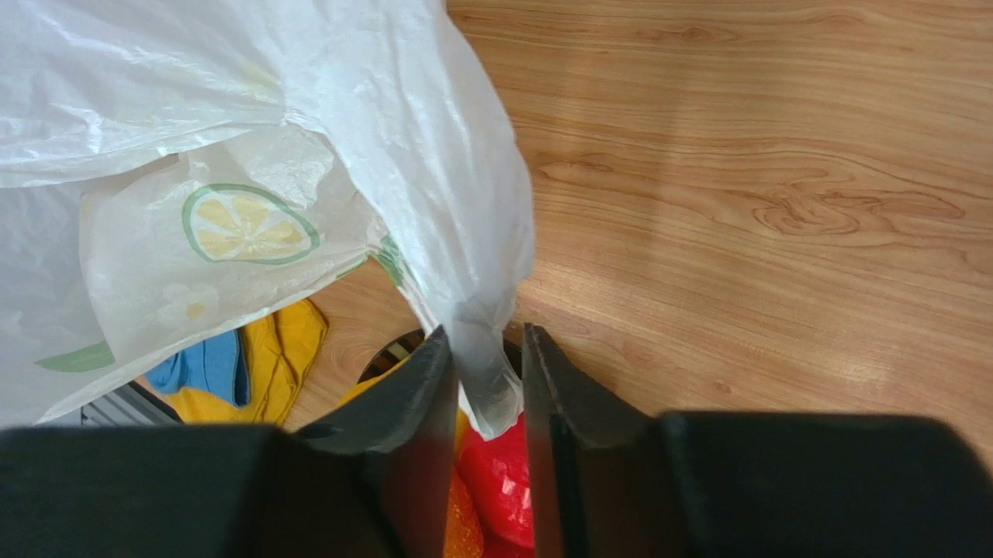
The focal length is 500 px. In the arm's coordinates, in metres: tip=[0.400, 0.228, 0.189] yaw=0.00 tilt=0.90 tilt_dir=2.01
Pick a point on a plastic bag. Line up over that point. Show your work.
Plastic bag: at (401, 138)
Going straight down, the gripper lands at: (629, 280)
Offset right in the image ≈ -0.006 m
Offset up in the image ≈ 0.053 m
Image right, in the arm's axes = (cos(yaw), sin(yaw)) = (cos(0.00), sin(0.00)) = (1.000, 0.000)
Image up, in the arm's axes = (-sin(yaw), cos(yaw)) = (0.000, 1.000)
Move = offset right × image right + offset up × image up = -0.006 × (1.000, 0.000) + 0.053 × (0.000, 1.000) = (-0.006, 0.053) m
Goal = tip + move = (0.400, 0.228) + (-0.006, 0.053) = (0.394, 0.281) m
Distance to move = √((-0.006)² + 0.053²) = 0.053 m
Lined up before moving (within 0.02 m)? 0.053 ≥ 0.02, so no
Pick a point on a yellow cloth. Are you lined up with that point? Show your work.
Yellow cloth: at (281, 338)
Going straight down, the gripper lands at: (629, 280)
Offset right in the image ≈ -0.318 m
Offset up in the image ≈ -0.066 m
Image right, in the arm's axes = (cos(yaw), sin(yaw)) = (cos(0.00), sin(0.00)) = (1.000, 0.000)
Image up, in the arm's axes = (-sin(yaw), cos(yaw)) = (0.000, 1.000)
Move = offset right × image right + offset up × image up = -0.318 × (1.000, 0.000) + (-0.066) × (0.000, 1.000) = (-0.318, -0.066) m
Goal = tip + move = (0.400, 0.228) + (-0.318, -0.066) = (0.082, 0.162) m
Distance to move = √((-0.318)² + (-0.066)²) = 0.325 m
Lined up (within 0.02 m)? 0.325 ≥ 0.02, so no
